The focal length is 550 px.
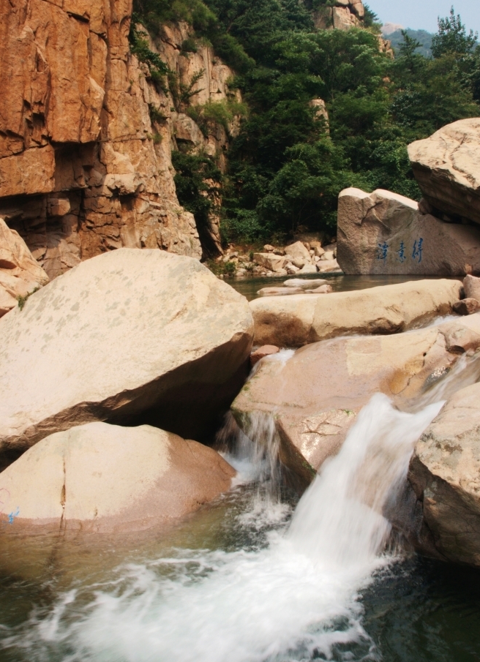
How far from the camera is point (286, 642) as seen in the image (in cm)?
252

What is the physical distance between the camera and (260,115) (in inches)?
1035

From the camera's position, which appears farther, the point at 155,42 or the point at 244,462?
the point at 155,42

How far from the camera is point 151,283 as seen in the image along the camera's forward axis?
477cm

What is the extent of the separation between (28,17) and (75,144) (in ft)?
8.17

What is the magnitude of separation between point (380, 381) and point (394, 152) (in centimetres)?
2242

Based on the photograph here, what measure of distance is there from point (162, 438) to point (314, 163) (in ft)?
70.8

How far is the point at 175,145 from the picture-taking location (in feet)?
71.3

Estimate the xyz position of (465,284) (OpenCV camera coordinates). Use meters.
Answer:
(2.62, -0.54, 6.38)

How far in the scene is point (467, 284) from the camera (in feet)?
20.8

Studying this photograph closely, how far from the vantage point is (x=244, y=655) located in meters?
2.44

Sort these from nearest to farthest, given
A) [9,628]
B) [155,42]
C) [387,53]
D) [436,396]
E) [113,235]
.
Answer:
1. [9,628]
2. [436,396]
3. [113,235]
4. [155,42]
5. [387,53]

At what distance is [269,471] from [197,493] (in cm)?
67

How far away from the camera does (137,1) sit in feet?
68.8

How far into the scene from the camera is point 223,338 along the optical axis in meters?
4.23

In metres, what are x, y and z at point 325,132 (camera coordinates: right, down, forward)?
(4.02, -9.40, 25.79)

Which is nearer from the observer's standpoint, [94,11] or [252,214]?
[94,11]

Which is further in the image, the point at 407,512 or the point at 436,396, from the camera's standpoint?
the point at 436,396

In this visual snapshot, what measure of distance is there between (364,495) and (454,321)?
2.32m

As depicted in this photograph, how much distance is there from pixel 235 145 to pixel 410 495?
24.9 metres

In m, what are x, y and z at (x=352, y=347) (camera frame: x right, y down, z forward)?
(0.99, 0.14, 4.85)

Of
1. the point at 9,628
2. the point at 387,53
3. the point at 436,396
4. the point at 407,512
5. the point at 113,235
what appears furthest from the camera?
the point at 387,53

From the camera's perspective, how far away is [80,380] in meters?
4.26
